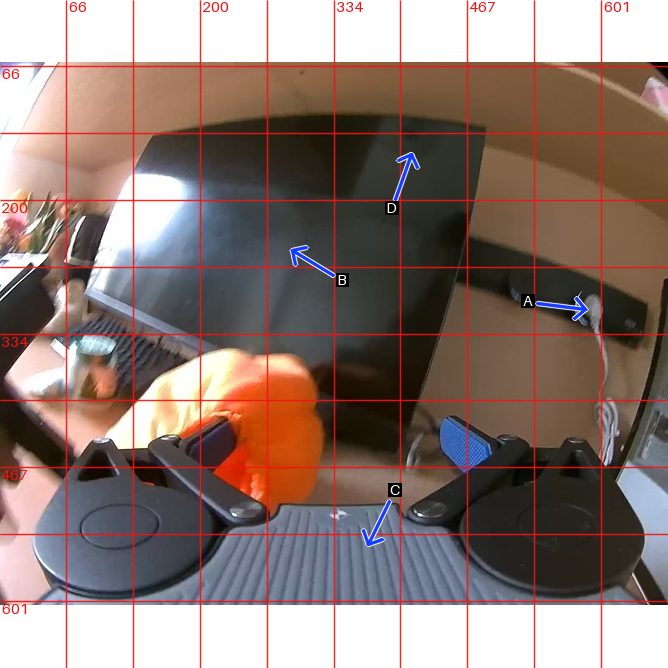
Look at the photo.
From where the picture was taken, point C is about 5 cm away.
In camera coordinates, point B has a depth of 38 cm.
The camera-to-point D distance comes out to 34 cm.
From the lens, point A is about 38 cm away.
